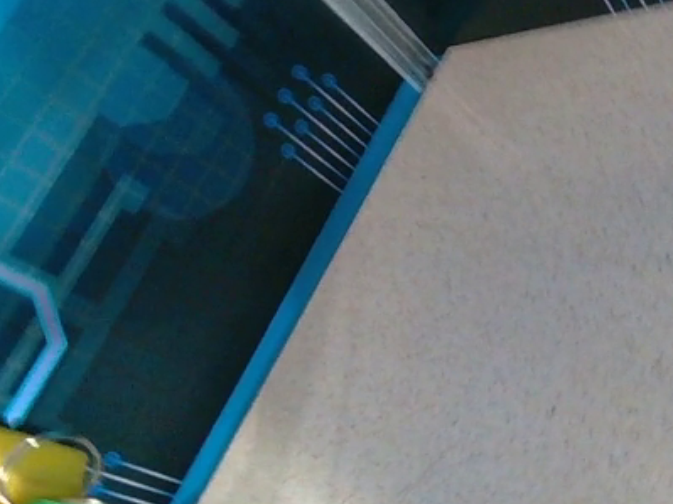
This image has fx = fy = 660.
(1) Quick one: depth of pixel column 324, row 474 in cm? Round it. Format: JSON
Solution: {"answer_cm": 63}
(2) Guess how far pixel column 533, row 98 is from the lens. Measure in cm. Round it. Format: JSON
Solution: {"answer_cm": 69}
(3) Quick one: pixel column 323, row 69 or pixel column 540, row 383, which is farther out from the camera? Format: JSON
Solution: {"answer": "pixel column 323, row 69"}
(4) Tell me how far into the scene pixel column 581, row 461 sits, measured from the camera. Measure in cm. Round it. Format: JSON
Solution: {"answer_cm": 43}
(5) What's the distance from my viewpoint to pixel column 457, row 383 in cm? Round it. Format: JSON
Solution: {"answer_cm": 56}
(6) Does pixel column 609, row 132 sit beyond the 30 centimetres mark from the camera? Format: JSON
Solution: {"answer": true}
